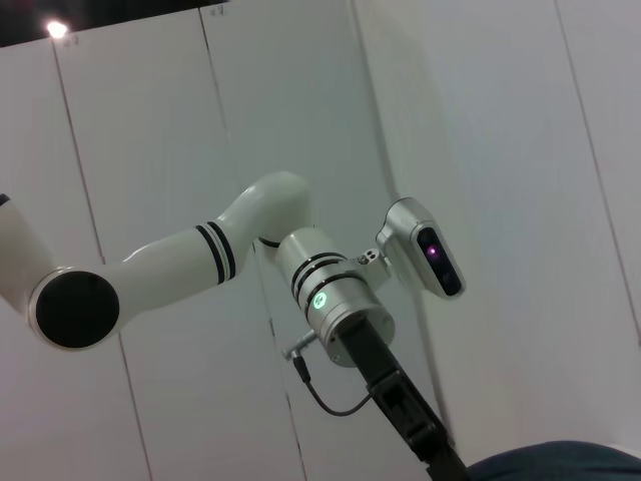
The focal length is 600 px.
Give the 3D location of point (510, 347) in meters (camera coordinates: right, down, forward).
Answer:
(0.299, 0.172, 0.996)

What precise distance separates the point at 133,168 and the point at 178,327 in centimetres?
36.1

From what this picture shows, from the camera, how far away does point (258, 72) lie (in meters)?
1.294

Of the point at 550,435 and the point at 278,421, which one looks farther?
the point at 278,421

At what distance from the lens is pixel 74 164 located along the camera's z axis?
4.396 ft

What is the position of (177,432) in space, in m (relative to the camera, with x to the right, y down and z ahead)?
(-0.338, 0.431, 1.384)

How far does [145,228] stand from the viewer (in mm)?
1334

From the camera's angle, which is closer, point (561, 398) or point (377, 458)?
point (561, 398)

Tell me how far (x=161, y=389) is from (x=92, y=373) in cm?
15.8

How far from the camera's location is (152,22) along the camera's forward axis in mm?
1305

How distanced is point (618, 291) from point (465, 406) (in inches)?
21.64

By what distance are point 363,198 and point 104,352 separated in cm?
66.7

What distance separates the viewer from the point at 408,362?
134.3 cm

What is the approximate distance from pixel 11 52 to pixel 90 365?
2.336 ft

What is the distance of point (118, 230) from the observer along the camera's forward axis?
1.337 metres

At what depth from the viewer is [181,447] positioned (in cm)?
139.2

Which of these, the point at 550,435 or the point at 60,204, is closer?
the point at 550,435

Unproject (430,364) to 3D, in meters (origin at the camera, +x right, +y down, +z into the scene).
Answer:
(0.225, 0.266, 1.325)

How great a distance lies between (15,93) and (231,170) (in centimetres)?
50.8

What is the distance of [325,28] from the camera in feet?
4.185

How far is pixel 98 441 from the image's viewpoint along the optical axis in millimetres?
1389
